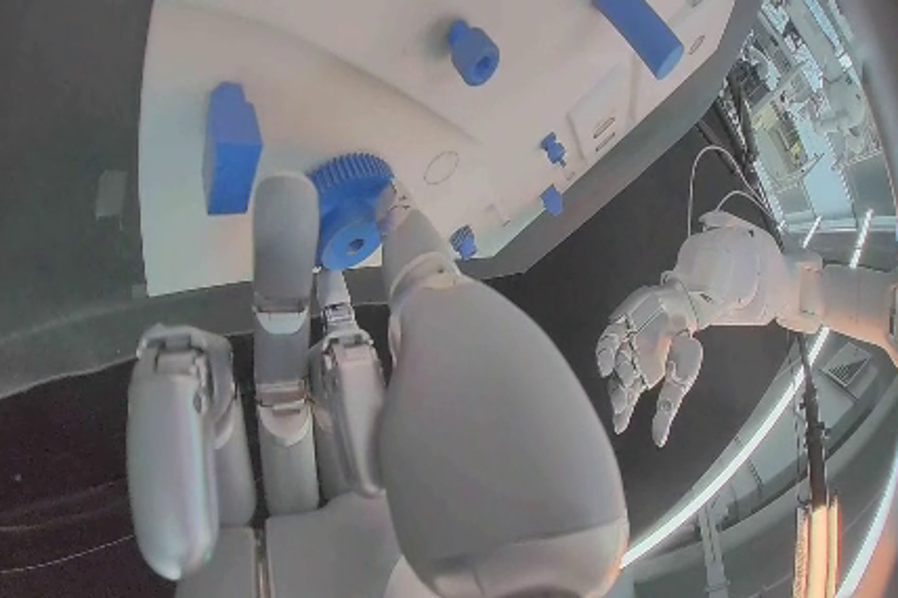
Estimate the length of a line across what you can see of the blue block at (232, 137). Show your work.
Actual span ≈ 3.0 cm
Edges: (232, 84), (232, 212)
Span in pixels = 212 - 84 = 128 px
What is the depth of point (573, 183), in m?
0.320
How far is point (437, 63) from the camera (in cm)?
8.0
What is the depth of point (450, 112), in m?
0.105
